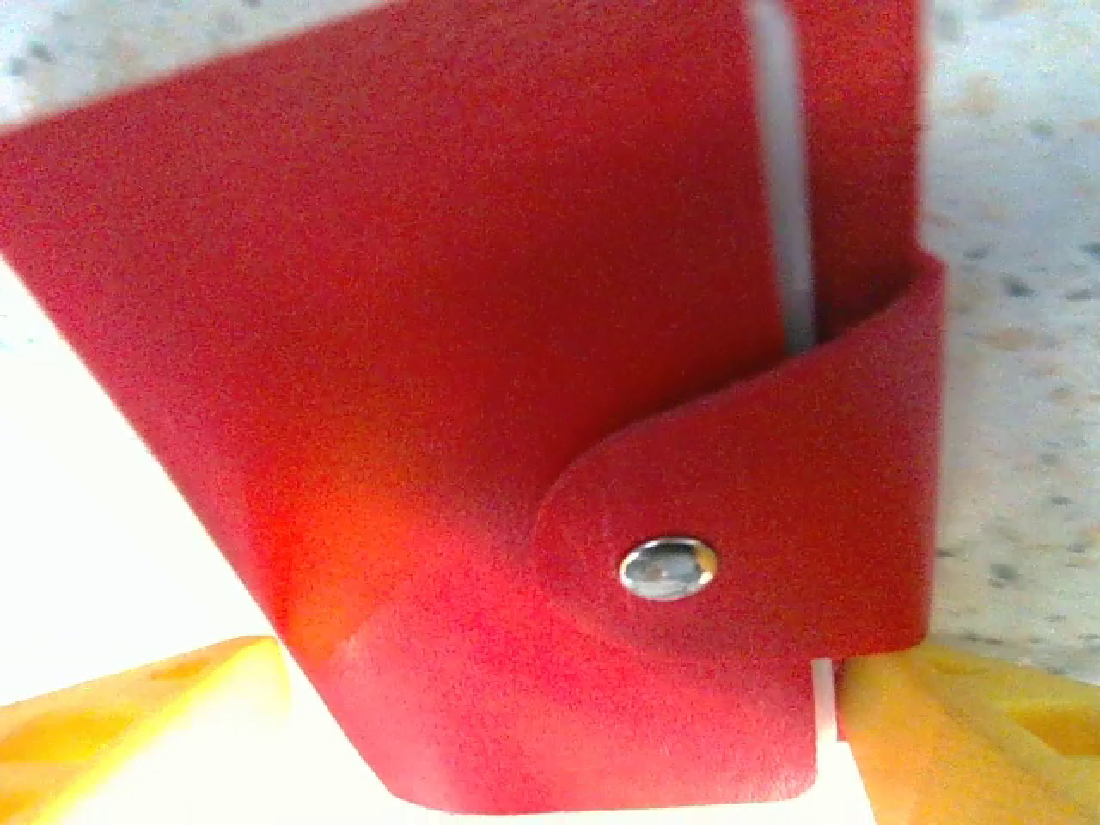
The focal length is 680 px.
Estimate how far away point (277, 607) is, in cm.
9.1
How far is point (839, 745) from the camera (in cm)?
10.2
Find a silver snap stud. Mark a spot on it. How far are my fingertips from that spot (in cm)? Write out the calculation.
Where the fingertips would meet: pixel (562, 669), depth: about 9.3 cm
Silver snap stud: pixel (669, 569), depth: about 7.6 cm
Ahead = object depth - fingertip depth = 7.6 - 9.3 = -1.7 cm
Right of the fingertips: about 1.2 cm
Down from the fingertips: about -1.8 cm
Straight-line distance = sqrt(ahead^2 + right^2 + down^2) = sqrt((-1.7)^2 + 1.2^2 + (-1.8)^2) = 2.8 cm
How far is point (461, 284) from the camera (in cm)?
6.7
